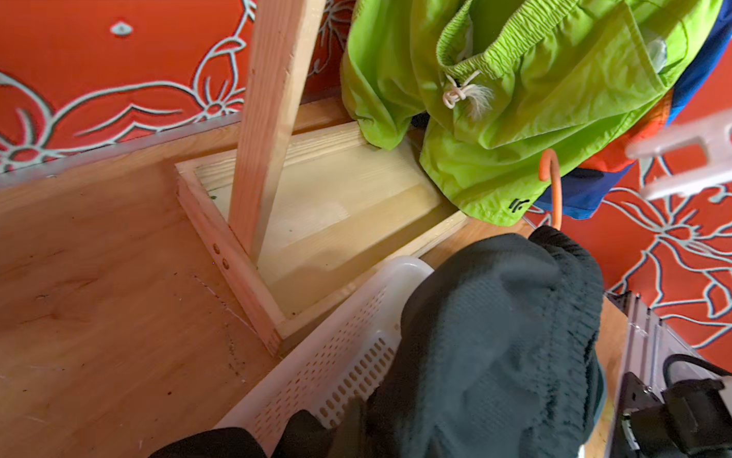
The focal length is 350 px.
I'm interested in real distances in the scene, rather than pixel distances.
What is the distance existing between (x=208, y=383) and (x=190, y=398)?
18mm

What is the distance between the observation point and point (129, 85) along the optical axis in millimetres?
435

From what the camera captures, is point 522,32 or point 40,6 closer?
point 40,6

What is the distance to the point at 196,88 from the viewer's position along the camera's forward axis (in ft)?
1.658

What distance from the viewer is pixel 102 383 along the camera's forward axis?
324 mm

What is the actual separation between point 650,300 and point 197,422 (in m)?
0.852

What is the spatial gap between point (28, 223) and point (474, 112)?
53.1 cm

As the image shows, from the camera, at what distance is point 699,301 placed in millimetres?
654

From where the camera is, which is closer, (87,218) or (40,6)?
(40,6)

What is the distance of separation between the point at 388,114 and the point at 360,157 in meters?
0.087

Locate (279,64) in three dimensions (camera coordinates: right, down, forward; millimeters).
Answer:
(-57, -105, 234)

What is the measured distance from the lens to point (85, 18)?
14.02 inches

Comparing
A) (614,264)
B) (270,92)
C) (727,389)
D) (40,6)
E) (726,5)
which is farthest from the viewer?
(614,264)

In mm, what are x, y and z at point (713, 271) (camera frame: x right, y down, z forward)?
(653, 74, 619)

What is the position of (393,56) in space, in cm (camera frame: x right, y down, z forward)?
(4.5, -25.7, 54.1)

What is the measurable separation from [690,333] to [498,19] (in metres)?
0.721

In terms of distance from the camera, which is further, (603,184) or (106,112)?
(603,184)

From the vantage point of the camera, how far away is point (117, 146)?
1.534ft

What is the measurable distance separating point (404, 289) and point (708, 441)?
0.399m

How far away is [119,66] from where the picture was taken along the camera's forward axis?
16.21 inches

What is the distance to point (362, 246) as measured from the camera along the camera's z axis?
0.514 metres

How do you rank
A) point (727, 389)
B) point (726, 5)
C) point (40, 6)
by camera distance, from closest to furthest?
1. point (40, 6)
2. point (726, 5)
3. point (727, 389)

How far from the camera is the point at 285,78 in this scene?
235 mm
